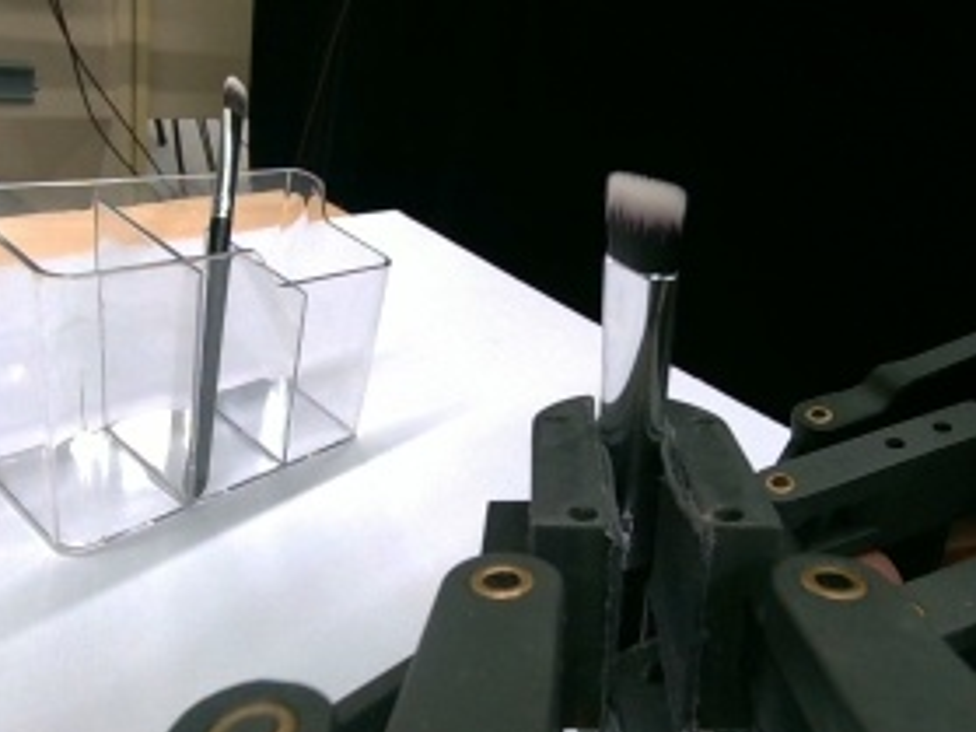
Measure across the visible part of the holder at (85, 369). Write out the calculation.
Actual span ≈ 11.4 cm
Edges: (159, 179), (204, 498)
Span in the image = √((204 − 159)² + (498 − 179)²) = 322 px
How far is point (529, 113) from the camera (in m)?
1.130
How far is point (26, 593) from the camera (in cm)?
22.8
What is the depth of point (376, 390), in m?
0.373
